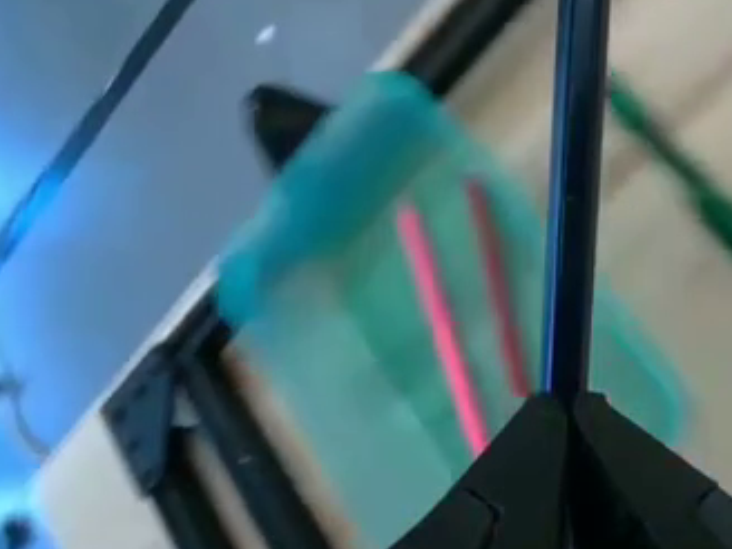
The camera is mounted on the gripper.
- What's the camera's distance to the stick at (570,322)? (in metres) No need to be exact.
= 0.10
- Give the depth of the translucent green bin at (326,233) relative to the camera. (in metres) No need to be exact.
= 0.37
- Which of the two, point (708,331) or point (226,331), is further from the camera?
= point (226,331)
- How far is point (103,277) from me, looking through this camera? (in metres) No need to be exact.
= 1.95
